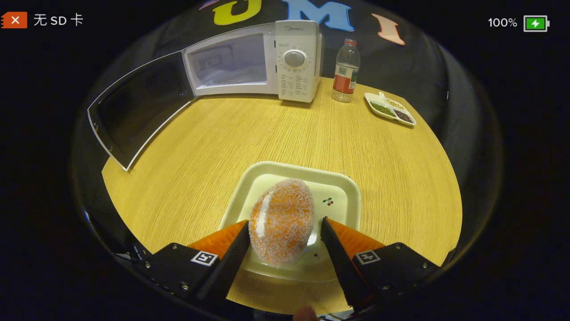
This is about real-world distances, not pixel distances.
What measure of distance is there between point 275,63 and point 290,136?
20.5cm

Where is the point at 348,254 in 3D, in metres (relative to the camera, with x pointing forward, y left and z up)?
(0.076, -0.045, -0.074)

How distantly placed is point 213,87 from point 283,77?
0.791 feet

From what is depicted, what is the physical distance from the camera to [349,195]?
16.8 centimetres

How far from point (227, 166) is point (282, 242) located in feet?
0.498

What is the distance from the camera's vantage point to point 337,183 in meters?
0.177

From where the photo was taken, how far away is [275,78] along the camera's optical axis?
0.285m

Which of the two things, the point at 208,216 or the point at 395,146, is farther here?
the point at 395,146

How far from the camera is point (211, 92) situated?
0.354 metres

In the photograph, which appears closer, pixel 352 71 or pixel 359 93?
pixel 352 71

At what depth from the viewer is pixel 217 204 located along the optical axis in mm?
168

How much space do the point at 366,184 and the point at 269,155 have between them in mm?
154

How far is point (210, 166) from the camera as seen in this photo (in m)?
0.207

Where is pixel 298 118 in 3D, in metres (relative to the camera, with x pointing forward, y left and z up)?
(0.282, -0.026, 0.105)

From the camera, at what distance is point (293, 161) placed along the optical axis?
212 mm

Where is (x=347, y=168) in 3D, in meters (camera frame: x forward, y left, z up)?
(0.201, -0.093, -0.009)

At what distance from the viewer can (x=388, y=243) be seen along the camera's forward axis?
0.122 meters

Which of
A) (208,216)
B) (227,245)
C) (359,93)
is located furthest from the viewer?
(359,93)

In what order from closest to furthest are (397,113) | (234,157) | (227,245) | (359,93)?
1. (227,245)
2. (234,157)
3. (397,113)
4. (359,93)

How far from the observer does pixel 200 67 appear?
0.292 m

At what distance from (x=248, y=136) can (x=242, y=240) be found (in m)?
0.198

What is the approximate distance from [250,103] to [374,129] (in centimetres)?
30.5
